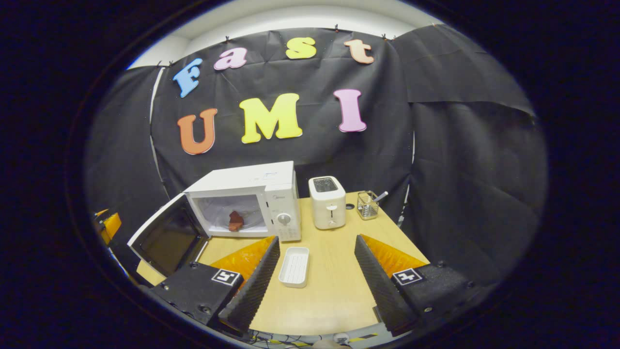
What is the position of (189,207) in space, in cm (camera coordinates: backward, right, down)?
(-43.5, -46.3, 12.4)

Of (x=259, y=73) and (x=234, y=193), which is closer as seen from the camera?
(x=234, y=193)

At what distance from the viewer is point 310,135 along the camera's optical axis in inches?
34.42

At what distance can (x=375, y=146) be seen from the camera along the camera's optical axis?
902 millimetres

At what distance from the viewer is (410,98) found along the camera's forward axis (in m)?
0.73

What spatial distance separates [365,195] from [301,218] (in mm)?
336

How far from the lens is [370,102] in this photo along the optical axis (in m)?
0.80

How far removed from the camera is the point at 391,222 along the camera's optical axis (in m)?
0.59

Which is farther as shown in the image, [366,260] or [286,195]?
[286,195]

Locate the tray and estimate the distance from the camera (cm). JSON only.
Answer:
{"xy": [294, 266], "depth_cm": 40.2}

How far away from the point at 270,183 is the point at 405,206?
112.0 cm

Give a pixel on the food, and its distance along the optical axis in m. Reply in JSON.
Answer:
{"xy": [236, 220], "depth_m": 0.579}

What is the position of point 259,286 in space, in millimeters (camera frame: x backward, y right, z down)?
(-73, -34, 81)

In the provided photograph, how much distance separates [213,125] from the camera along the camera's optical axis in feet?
2.55

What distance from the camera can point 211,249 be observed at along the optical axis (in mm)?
464

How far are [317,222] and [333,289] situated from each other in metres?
0.31

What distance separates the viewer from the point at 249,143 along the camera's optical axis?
85.4 cm

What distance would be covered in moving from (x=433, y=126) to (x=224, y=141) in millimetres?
1277

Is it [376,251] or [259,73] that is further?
[259,73]
